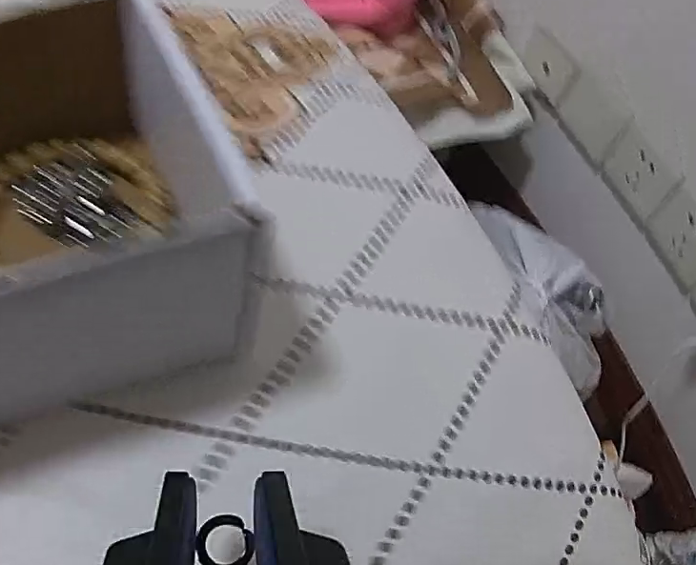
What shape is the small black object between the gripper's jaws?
It is shaped like a ring.
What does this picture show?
A gripper's dark jaws are over a table with a white cloth patterned with dotted lines, where a pale box holds a shiny silver and gold-coloured object, and wall sockets are visible to the right.
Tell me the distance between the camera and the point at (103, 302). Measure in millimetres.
About 128mm.
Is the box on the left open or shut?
The box is open at the top.
